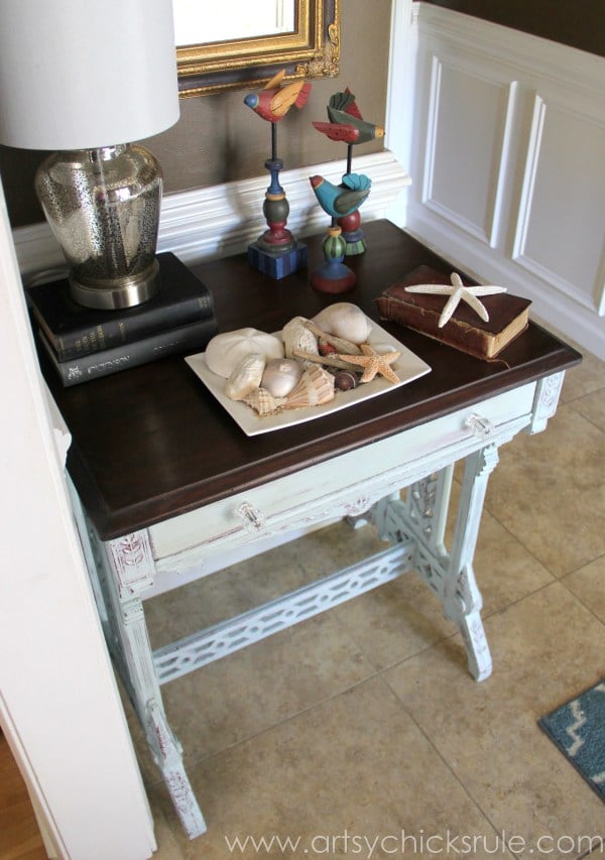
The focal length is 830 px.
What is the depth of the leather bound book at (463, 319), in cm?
132.0
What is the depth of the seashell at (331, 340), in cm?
126.7
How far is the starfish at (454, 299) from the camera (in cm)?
132.5
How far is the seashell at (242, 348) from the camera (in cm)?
124.2
